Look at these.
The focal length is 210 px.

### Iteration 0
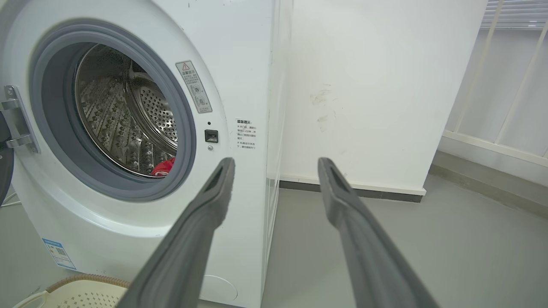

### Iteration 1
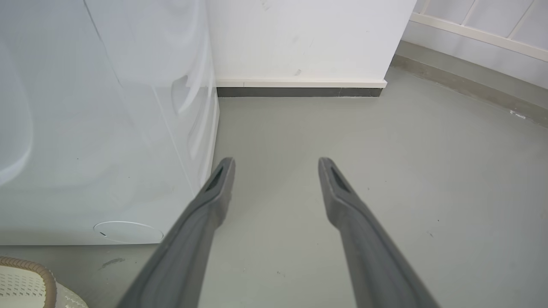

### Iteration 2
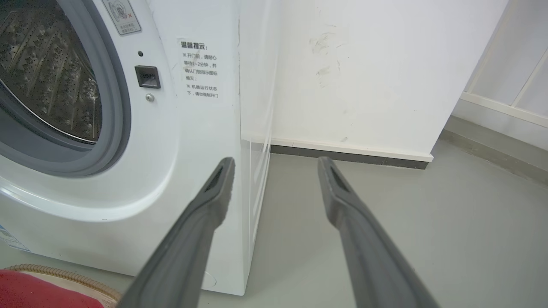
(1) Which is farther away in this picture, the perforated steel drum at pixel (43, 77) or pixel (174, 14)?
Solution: The perforated steel drum at pixel (43, 77).
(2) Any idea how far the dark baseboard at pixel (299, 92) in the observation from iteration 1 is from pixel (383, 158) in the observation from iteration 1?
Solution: 41 cm.
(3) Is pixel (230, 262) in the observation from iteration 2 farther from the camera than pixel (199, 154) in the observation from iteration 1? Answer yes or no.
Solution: No.
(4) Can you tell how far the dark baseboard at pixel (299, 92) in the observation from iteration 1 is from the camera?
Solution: 86 cm.
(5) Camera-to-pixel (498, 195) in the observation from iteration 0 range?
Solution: 103 cm.
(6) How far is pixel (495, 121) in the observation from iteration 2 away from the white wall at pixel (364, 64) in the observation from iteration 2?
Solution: 102 cm.
